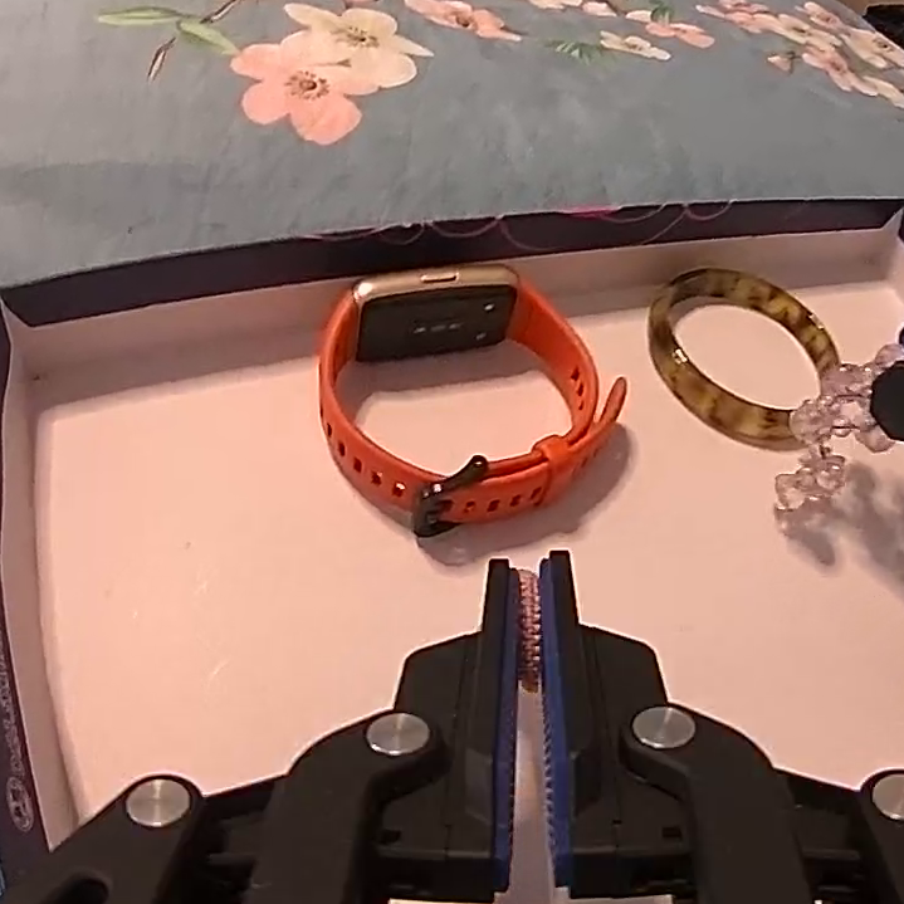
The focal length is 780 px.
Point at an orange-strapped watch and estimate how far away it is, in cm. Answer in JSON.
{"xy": [439, 311], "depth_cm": 18.6}
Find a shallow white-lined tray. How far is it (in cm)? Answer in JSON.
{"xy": [223, 605], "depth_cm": 14.5}
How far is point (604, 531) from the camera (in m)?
0.178
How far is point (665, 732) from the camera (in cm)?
7.8
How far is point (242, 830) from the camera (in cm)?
7.0
